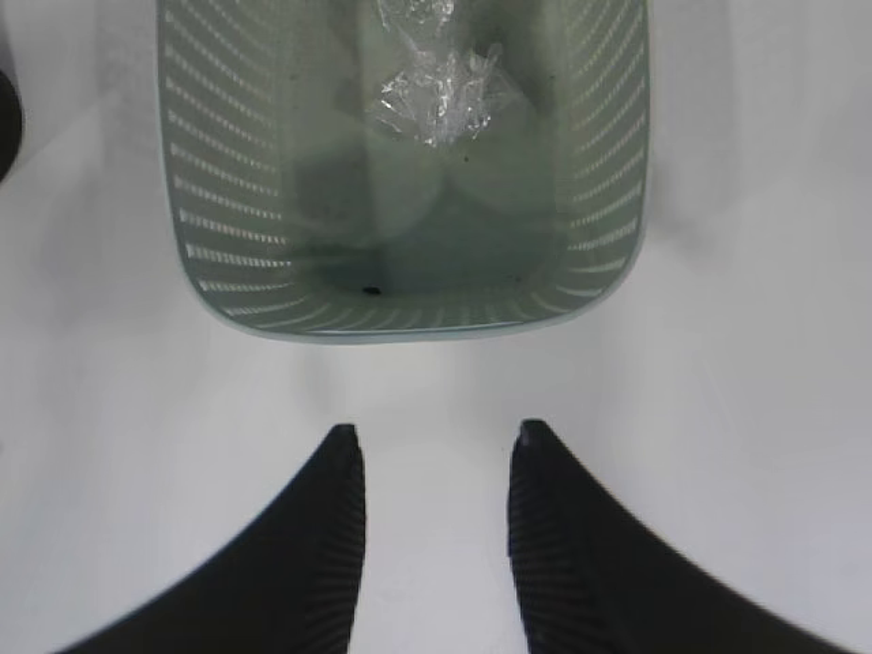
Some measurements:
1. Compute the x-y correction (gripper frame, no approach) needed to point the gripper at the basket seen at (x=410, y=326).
0.5cm left, then 2.3cm down
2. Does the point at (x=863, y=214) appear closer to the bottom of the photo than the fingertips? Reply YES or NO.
NO
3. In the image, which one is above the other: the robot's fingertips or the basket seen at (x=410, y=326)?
the basket seen at (x=410, y=326)
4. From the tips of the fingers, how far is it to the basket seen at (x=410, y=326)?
9.7cm
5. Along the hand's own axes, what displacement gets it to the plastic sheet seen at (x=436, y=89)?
0.5cm right, then 4.0cm up, then 17.5cm forward
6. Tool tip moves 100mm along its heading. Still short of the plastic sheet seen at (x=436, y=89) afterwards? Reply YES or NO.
YES
